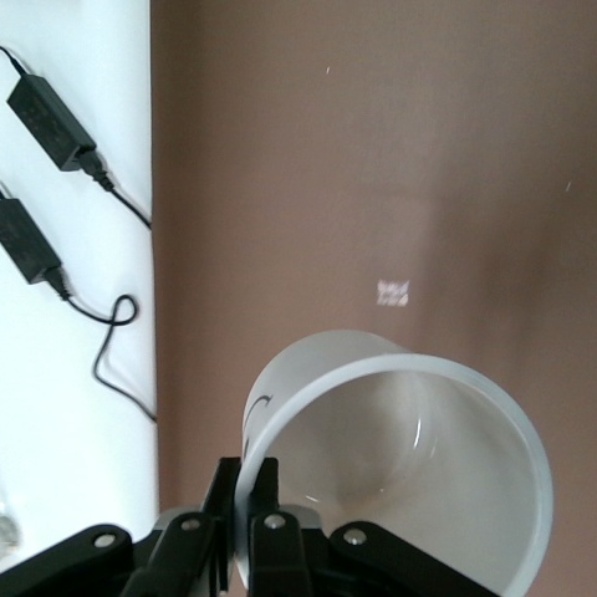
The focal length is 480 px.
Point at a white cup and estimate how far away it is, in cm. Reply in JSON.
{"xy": [388, 435], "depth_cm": 22.5}
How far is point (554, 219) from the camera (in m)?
0.41
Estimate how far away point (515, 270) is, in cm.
42.7
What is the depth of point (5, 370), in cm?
72.3
